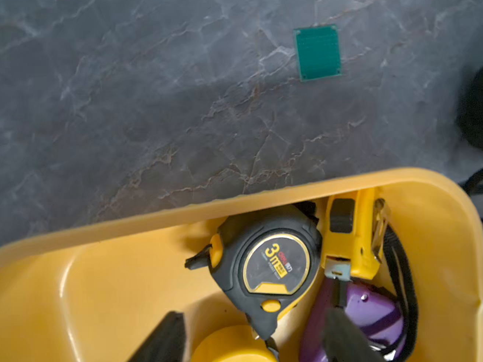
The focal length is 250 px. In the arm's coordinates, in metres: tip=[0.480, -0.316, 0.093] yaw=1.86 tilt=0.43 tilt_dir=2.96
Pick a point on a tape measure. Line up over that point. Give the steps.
Tape measure: at (261, 253)
Where the gripper would land: (234, 281)
Error right in the picture ≈ 0.013 m
Error up in the picture ≈ 0.014 m
Picture right, in the arm's axes = (cos(yaw), sin(yaw)) = (cos(1.86), sin(1.86)) = (-0.285, 0.958)
Picture up, in the arm's axes = (-sin(yaw), cos(yaw)) = (-0.958, -0.285)
Move = error right × picture right + error up × picture up = 0.013 × (-0.285, 0.958) + 0.014 × (-0.958, -0.285) = (-0.017, 0.008) m
New position = tip + move = (0.480, -0.316) + (-0.017, 0.008) = (0.463, -0.308) m
Distance to move = √((-0.017)² + 0.008²) = 0.019 m
Lined up to begin with (within 0.02 m)? 0.019 < 0.02, so yes
